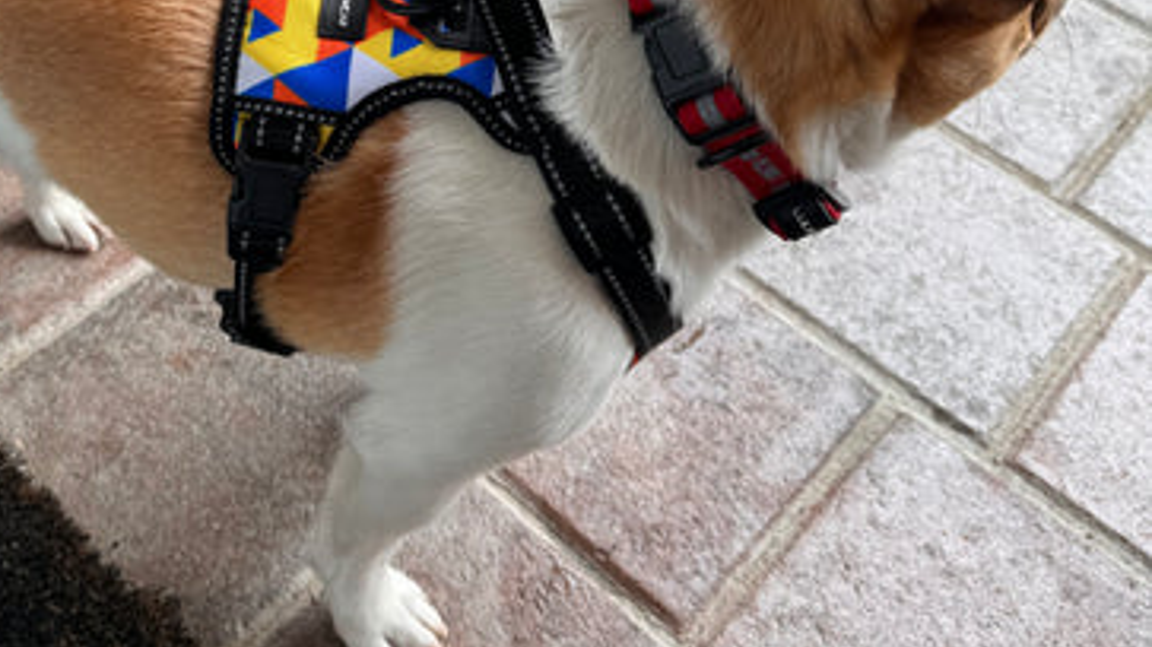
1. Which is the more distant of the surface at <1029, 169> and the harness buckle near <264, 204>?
The surface at <1029, 169>.
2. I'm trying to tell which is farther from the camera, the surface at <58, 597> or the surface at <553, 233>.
The surface at <58, 597>.
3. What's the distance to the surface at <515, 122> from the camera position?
66.2 cm.
